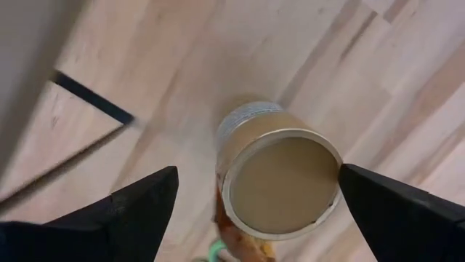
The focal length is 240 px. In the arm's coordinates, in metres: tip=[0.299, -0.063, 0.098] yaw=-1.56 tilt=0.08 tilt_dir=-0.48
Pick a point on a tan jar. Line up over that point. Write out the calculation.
Tan jar: at (280, 181)
Where the gripper would land: (255, 174)
Error right in the picture ~ 0.010 m
Error up in the picture ~ -0.001 m
Picture right, in the arm's axes = (cos(yaw), sin(yaw)) = (cos(-1.56), sin(-1.56)) = (0.011, -1.000)
Picture up, in the arm's axes = (-sin(yaw), cos(yaw)) = (1.000, 0.011)
Move = error right * picture right + error up * picture up = 0.010 * (0.011, -1.000) + (-0.001) * (1.000, 0.011) = (-0.001, -0.010) m
Target = tip + move = (0.299, -0.063) + (-0.001, -0.010) = (0.298, -0.073) m
Distance to move = sqrt((-0.001)**2 + (-0.010)**2) = 0.010 m
Lined up before moving (within 0.02 m)? 0.010 < 0.02, so yes
